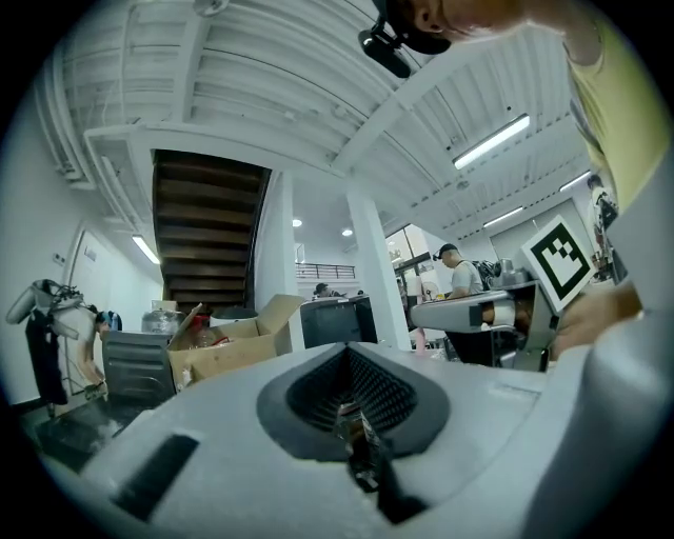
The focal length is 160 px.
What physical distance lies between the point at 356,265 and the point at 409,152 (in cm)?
583.6

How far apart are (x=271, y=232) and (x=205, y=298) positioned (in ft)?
5.285

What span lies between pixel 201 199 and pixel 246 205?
1.727ft

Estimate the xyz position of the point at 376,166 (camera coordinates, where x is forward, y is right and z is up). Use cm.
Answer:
(183.6, 47.4, 131.7)

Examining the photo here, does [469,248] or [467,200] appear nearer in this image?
[467,200]

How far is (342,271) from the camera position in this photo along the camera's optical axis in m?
7.049

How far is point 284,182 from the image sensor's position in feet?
4.693

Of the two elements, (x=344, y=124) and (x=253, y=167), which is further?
(x=253, y=167)

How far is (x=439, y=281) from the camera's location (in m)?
5.410

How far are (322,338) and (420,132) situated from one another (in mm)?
2358

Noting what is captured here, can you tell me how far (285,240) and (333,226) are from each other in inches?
214.46

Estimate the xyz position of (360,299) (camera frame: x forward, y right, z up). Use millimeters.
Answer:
(1788, 238, -360)

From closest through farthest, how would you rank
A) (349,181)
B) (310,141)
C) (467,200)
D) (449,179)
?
1. (310,141)
2. (349,181)
3. (449,179)
4. (467,200)

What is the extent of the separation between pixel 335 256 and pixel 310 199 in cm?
291.1

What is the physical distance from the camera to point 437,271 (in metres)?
5.475

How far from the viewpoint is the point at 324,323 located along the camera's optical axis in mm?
1300

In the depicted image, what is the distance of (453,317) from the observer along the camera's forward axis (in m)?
0.138

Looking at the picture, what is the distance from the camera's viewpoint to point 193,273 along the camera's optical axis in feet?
5.598

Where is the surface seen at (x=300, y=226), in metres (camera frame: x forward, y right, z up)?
(6.111, -1.558, 1.642)

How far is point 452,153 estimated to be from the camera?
1.575m

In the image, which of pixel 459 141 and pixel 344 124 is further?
pixel 459 141

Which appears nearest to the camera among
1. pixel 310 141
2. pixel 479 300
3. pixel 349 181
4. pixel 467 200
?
pixel 479 300

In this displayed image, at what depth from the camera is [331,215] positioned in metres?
5.728
